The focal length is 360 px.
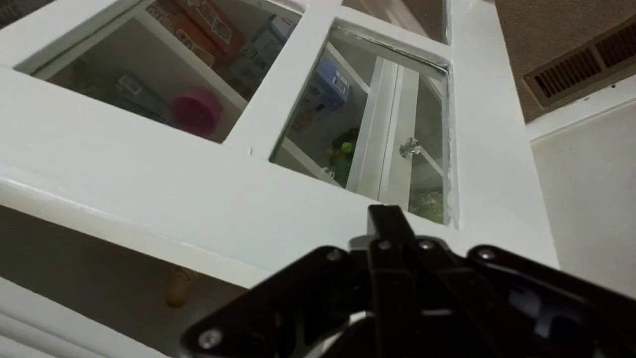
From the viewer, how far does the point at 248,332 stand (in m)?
0.087

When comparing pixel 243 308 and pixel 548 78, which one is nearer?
pixel 243 308

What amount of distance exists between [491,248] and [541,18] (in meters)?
1.092

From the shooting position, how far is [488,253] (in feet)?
0.392

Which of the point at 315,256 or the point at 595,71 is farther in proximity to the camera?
the point at 595,71

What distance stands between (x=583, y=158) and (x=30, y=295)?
1178 mm

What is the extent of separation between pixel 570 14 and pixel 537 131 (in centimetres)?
34.2

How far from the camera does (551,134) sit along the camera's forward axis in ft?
3.594

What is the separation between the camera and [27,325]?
217mm

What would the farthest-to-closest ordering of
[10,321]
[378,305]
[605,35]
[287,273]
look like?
[605,35] → [10,321] → [287,273] → [378,305]

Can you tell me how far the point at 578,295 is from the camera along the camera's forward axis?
0.099m

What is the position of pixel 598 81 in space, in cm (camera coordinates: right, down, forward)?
(80.4, -28.9, 105.6)

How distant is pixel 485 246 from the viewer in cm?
12.5

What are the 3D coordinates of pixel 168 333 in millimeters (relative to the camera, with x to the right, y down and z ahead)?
(-196, 196, 470)

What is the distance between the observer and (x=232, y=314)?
93 mm

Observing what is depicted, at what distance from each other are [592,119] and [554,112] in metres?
0.120

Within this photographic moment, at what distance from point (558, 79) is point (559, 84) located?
0.018 meters

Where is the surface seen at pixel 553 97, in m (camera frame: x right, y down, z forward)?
(0.715, -0.259, 1.118)

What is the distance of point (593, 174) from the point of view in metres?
0.946

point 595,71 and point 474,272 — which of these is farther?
point 595,71

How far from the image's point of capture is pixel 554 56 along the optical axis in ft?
3.380

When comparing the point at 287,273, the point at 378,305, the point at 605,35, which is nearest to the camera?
the point at 378,305

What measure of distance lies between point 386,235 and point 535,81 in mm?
1186
